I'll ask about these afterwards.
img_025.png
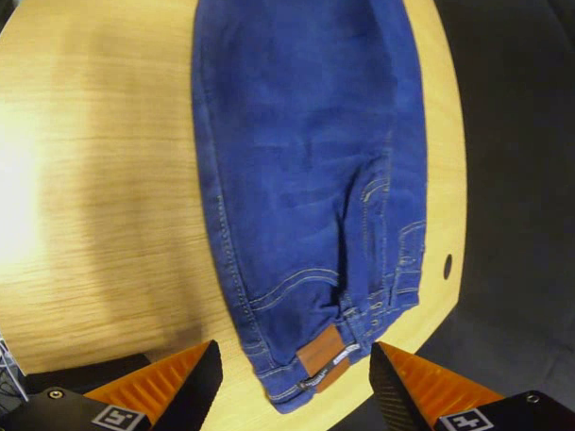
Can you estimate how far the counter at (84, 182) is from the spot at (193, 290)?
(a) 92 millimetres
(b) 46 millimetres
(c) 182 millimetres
a
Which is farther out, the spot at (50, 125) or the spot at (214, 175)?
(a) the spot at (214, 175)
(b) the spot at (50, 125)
a
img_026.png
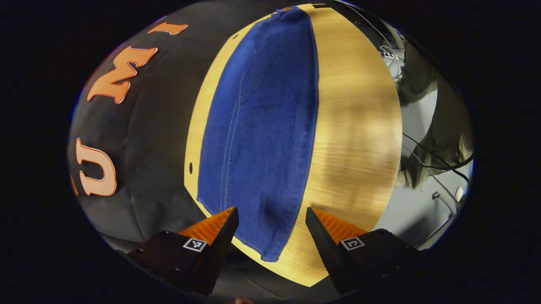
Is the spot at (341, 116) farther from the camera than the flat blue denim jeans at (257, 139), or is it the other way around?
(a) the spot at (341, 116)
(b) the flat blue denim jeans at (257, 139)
b
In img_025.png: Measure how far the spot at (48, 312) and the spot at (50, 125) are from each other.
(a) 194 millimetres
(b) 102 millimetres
b
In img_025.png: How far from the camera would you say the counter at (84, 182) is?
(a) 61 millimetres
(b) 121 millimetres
b
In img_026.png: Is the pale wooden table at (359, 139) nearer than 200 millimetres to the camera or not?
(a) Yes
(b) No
a
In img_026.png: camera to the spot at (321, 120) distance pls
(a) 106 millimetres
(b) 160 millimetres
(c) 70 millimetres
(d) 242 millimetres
b
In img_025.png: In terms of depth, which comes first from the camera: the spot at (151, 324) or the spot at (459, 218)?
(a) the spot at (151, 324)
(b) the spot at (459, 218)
a
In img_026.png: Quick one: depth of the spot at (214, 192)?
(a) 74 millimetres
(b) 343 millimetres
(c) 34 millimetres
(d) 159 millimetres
b
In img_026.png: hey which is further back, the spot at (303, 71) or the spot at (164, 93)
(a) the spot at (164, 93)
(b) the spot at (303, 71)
a
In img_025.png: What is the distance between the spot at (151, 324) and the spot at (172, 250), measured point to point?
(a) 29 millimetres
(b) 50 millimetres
b
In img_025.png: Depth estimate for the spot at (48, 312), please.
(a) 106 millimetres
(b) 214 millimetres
a
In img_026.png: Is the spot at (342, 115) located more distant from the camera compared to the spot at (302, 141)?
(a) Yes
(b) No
b
